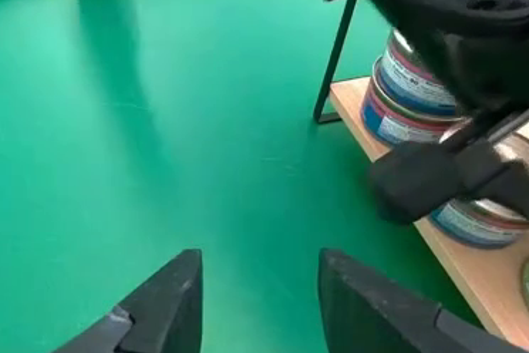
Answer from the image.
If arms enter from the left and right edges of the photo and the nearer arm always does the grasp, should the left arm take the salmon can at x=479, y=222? no
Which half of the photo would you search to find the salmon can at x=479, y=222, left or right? right
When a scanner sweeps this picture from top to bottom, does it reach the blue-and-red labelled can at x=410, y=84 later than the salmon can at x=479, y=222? no
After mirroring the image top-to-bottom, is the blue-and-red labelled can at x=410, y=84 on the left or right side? right
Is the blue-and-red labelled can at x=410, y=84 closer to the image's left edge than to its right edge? no
